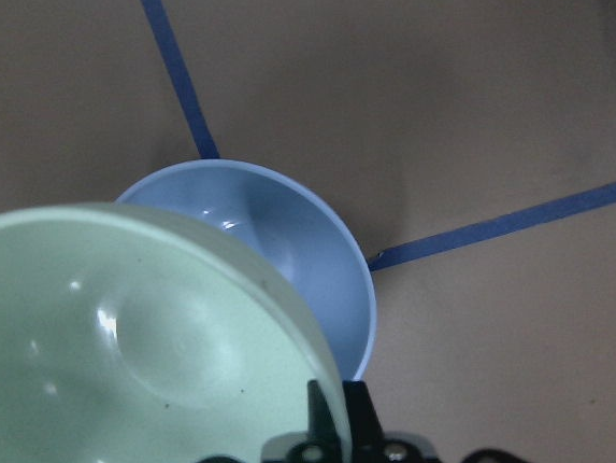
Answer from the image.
Query: What's the depth of point (194, 340) in this frame (cm)? Tell me briefly.
Result: Around 18.4 cm.
Query: distance from camera to point (337, 43) (cm)? Tell me briefly.
Result: 23.9 cm.
Query: Find the distance between point (347, 65) and the camera. (in cm) Tell me briefly.
Result: That's 24.1 cm.
Query: Work out how far point (257, 153) is from point (415, 153). (in cm) Tell me briefly.
Result: It's about 8.0 cm.
Query: What distance separates point (182, 440) from the camera (cm)? Tell me briefly.
Result: That's 19.0 cm.
Query: When you look at this photo, can you tell me which of the two, point (415, 153) or point (402, 405), is positioned farther away from the camera that took it? Tell me briefly.
Result: Point (402, 405), by depth.
Query: how far point (194, 340) from point (182, 440)
(in cm) Tell me briefly.
Result: Somewhere around 4.1 cm.
